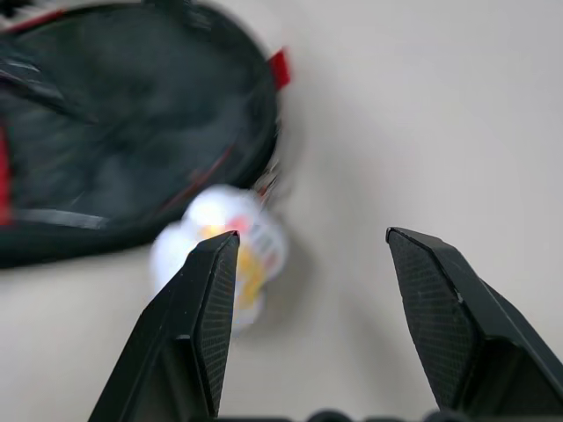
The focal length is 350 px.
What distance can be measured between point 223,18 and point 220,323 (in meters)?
0.211

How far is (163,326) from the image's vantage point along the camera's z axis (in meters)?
0.063

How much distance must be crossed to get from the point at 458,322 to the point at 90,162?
0.630 ft

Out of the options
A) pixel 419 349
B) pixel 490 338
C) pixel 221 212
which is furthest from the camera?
pixel 221 212

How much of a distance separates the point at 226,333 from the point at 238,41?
0.193 metres

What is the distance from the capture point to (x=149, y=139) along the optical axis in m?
0.200

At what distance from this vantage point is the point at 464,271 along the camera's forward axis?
7.1cm

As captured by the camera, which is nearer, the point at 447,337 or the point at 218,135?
the point at 447,337

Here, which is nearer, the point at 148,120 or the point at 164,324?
the point at 164,324

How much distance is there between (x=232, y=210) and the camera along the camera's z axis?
0.493 ft

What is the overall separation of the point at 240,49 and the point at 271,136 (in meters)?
0.064

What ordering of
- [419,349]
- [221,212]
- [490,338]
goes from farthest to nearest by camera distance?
1. [221,212]
2. [419,349]
3. [490,338]

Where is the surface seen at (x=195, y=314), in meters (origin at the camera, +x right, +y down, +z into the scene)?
(-0.015, 0.019, 0.064)

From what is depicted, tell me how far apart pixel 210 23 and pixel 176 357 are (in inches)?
8.59

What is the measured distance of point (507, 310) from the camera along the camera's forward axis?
2.49 inches

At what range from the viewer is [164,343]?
59 mm

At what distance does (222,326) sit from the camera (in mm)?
77

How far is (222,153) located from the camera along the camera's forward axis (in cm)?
19.4

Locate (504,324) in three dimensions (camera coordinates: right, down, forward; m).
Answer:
(0.040, 0.020, 0.061)

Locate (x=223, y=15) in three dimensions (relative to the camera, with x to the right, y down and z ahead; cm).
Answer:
(-3.5, -12.7, 22.4)

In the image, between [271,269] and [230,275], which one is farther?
[271,269]

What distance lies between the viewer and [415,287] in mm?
84

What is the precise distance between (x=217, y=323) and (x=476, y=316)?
5.0 cm
